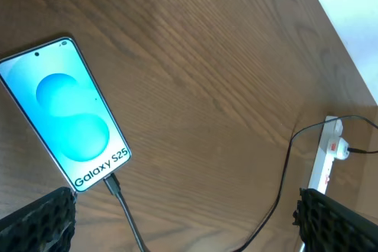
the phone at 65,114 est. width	7 centimeters
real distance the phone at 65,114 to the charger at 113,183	10 centimeters
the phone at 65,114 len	14 centimeters
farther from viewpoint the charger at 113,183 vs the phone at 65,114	the charger
